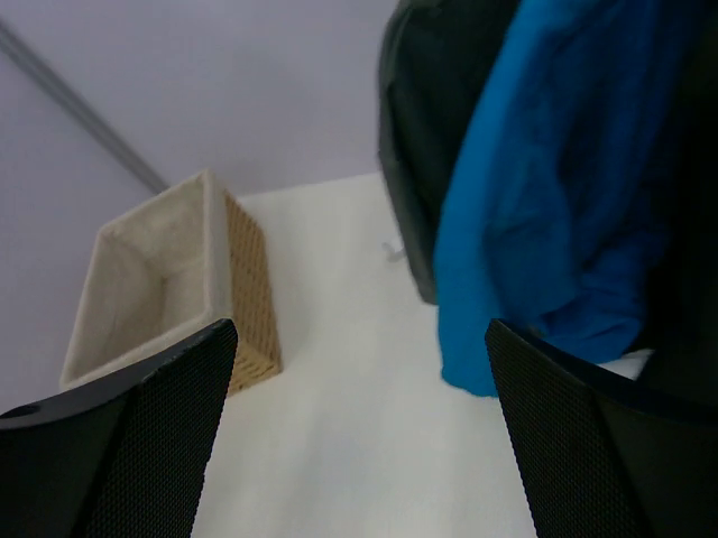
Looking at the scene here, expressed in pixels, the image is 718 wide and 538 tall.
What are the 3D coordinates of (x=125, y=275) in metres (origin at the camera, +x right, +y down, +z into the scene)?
(-0.443, 0.002, 0.812)

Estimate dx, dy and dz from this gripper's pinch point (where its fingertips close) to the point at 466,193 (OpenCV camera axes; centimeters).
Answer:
(6.4, -6.8, 11.6)

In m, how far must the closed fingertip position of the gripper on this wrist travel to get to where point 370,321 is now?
0.537

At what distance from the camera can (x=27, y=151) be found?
0.767 metres

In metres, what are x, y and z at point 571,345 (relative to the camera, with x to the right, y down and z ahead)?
(0.224, 0.077, 0.470)

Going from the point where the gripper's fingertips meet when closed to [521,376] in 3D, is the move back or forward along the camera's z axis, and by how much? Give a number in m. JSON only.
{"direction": "back", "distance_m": 0.031}

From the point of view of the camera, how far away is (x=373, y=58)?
0.674 meters

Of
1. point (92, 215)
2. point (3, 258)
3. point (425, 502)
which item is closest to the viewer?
point (425, 502)

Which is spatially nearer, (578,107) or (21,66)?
(578,107)

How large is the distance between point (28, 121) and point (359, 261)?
2.098 ft

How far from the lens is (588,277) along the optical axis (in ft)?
1.580

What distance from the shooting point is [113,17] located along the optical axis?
0.688 metres

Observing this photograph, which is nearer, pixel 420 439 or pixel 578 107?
pixel 578 107

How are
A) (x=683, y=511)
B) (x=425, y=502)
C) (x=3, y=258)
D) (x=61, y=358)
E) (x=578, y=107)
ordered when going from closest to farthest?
(x=683, y=511), (x=578, y=107), (x=425, y=502), (x=3, y=258), (x=61, y=358)

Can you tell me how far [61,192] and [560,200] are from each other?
2.882ft

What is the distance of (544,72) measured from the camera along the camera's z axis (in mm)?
255

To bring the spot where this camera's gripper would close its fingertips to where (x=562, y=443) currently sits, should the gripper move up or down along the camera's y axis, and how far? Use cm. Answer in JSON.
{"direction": "down", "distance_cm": 1.7}

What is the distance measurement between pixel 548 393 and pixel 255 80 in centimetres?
76.9

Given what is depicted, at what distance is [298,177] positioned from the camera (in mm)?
928

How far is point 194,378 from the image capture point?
0.114 m

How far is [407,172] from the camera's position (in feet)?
1.090

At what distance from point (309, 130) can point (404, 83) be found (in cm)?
54.5

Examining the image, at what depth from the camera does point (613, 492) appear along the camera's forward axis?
0.245 feet

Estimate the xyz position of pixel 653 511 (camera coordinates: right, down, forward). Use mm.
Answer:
(44, 36, 66)

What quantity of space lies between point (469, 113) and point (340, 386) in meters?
0.427

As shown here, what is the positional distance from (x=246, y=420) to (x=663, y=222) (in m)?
0.614

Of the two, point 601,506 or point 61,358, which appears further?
point 61,358
